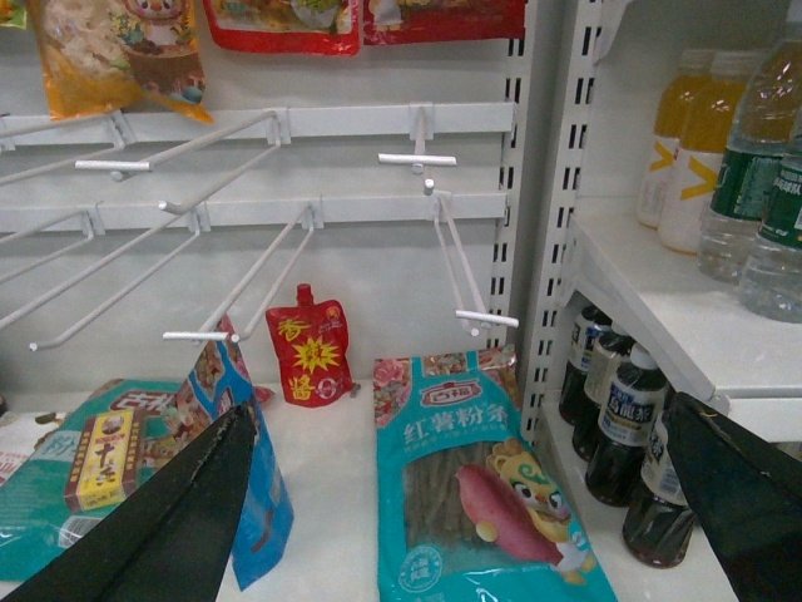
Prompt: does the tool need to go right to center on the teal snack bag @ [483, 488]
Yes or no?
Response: Yes.

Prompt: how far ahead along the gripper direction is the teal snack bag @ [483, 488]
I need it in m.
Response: 0.260 m.

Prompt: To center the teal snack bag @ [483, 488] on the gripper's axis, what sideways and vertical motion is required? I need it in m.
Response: Right: 0.063 m, down: 0.326 m.

